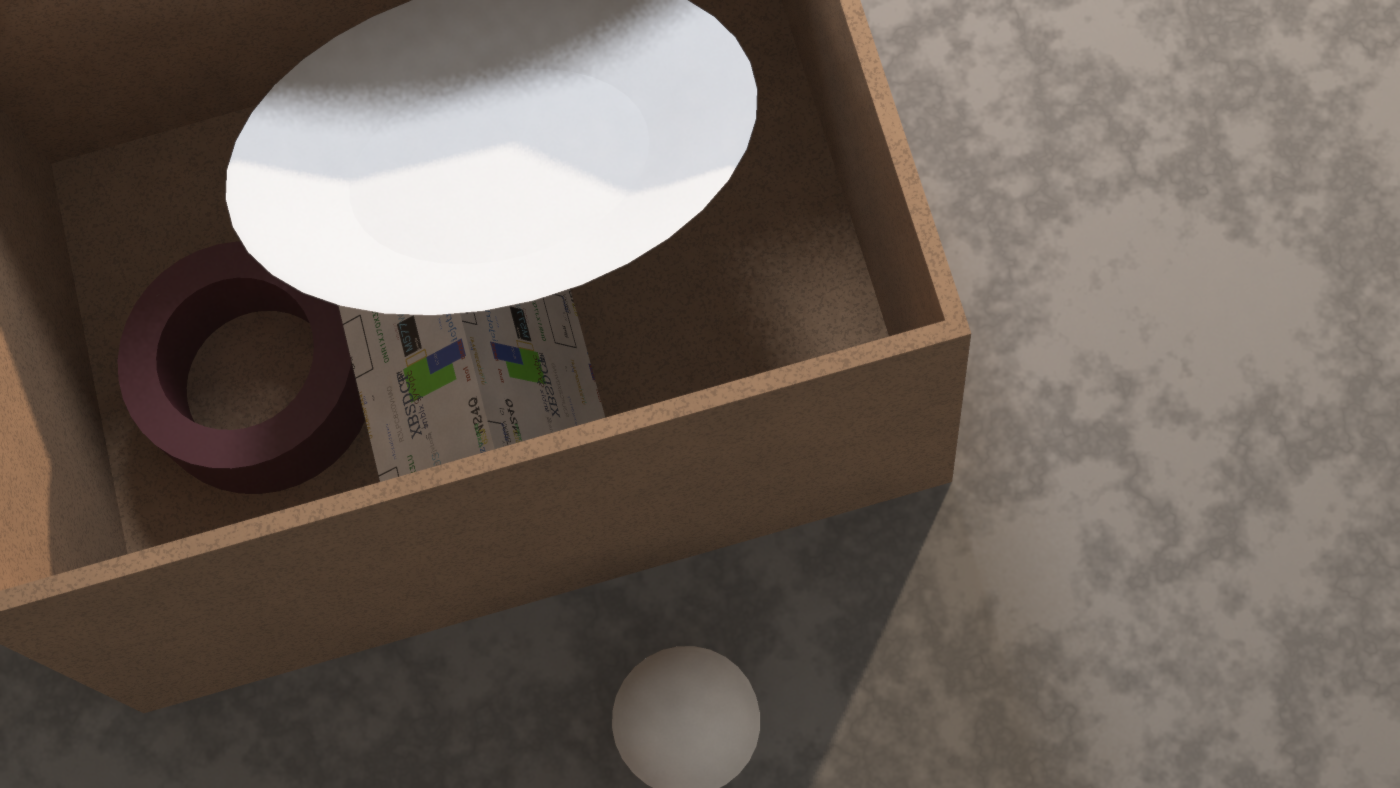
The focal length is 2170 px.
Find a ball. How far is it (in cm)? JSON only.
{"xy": [686, 719], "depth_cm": 94.4}
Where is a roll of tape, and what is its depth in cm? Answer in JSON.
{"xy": [174, 347], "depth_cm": 105.3}
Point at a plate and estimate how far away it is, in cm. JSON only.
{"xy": [489, 149], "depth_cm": 95.2}
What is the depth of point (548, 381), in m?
0.993
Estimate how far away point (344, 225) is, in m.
0.926
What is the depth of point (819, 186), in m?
1.082
